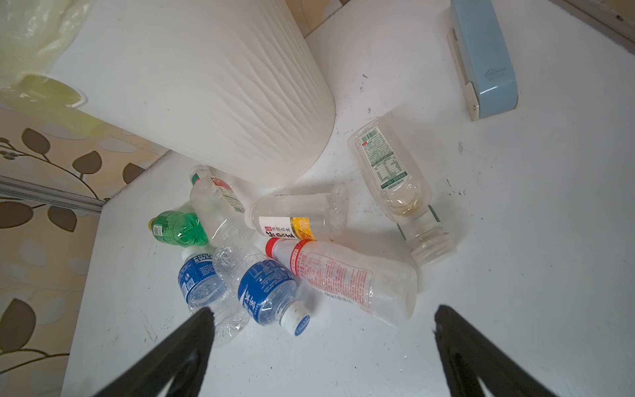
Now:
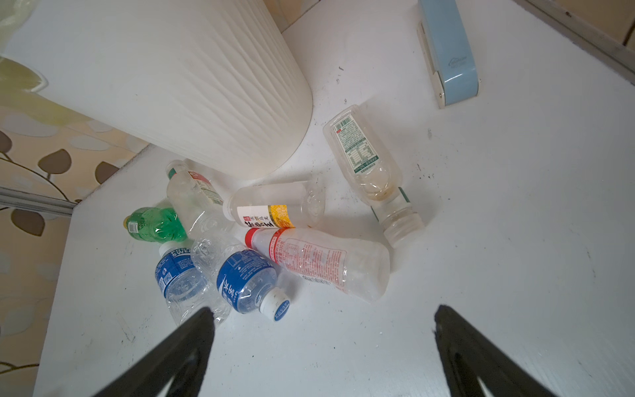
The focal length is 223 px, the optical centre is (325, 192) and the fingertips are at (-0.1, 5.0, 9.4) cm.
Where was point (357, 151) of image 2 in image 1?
[385, 166]
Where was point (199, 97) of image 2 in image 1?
[226, 110]
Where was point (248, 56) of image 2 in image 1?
[275, 68]
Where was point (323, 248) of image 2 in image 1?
[347, 266]
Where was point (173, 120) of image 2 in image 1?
[200, 132]
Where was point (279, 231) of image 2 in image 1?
[300, 243]
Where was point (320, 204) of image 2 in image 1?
[342, 217]
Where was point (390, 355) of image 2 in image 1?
[415, 381]
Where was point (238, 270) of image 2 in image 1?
[260, 282]
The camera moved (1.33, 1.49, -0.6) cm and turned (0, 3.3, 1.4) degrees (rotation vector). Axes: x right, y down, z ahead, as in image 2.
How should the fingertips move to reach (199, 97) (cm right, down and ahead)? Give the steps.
In image 1: (226, 110)
Lens distortion: small
Corrected for the turn = (226, 110) rotated by (0, -3.3, -1.4) degrees = (208, 110)
Disparity in y = 110 - 97 = 13 px
Pixels from centre = 110 - 192 = -82 px
Depth = (focal length * move down - pixels from centre * move ahead) / disparity = (223 * 1.49 - (-82) * (-0.6)) / 13 = (332.27 - 49.2) / 13 = 283.07 / 13 = 21.8 cm
Right of the camera: about -12.4 cm
Down from the camera: about -8.7 cm
Offset = (right, down, depth) - fingertips = (-12.4, -8.7, 21.8) - (-0.1, 5.0, 9.4) = (-12.3, -13.7, 12.4) cm
Between the fingers? no
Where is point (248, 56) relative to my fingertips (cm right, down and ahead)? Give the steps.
In image 1: (275, 68)
Lens distortion: small, but non-square pixels can throw off triangulation
Depth by eye: about 24.1 cm
Right of the camera: about -8.4 cm
Down from the camera: about -13.8 cm
Offset = (right, down, depth) - fingertips = (-8.4, -13.8, 24.1) - (-0.1, 5.0, 9.4) = (-8.3, -18.8, 14.7) cm
Between the fingers? no
